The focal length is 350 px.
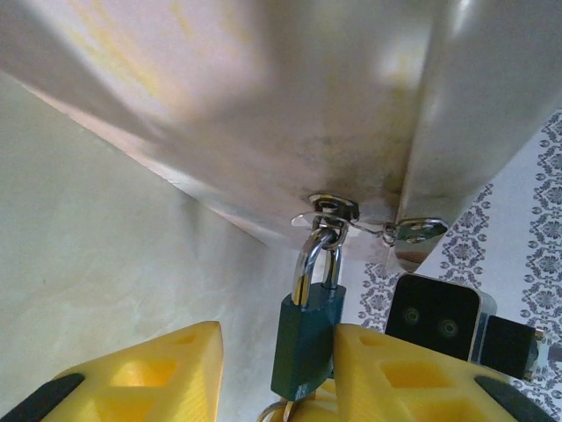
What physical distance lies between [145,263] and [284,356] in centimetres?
5.1

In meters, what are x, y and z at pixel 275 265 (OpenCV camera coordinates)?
(0.000, 0.035, 0.236)

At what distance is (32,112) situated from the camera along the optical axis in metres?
0.068

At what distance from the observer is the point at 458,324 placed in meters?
0.157

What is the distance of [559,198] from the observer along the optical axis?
0.588 meters

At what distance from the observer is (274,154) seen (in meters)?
0.074

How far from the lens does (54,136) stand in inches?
2.86

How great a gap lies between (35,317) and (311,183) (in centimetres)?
6.9

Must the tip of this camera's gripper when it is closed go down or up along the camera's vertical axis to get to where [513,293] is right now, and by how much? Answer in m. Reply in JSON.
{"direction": "down", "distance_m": 0.103}

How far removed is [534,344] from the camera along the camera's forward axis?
0.143 m

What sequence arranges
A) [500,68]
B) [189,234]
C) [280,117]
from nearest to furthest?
1. [500,68]
2. [280,117]
3. [189,234]

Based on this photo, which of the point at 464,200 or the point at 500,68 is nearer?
the point at 500,68

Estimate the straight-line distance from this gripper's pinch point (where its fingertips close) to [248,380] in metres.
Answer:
0.138

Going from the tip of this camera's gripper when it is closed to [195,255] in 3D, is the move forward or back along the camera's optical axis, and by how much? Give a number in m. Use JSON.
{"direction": "forward", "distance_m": 0.040}

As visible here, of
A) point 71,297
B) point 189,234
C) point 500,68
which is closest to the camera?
point 500,68

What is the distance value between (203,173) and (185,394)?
0.187 ft

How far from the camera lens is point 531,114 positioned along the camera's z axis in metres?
0.044

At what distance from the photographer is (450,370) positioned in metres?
0.066

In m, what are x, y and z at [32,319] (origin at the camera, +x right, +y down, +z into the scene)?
(-0.052, 0.023, 0.073)

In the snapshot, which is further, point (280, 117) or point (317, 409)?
point (317, 409)

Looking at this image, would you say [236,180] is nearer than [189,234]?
Yes

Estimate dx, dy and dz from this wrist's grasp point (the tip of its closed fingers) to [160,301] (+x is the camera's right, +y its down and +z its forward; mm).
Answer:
(-40, -5, 23)

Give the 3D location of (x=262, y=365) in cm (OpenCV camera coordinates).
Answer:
(-0.9, 10.4, 23.7)

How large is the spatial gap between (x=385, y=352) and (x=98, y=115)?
0.259 ft

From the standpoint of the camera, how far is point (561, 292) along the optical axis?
573 millimetres

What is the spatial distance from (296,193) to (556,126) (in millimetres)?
719

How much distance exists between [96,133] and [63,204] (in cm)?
1.9
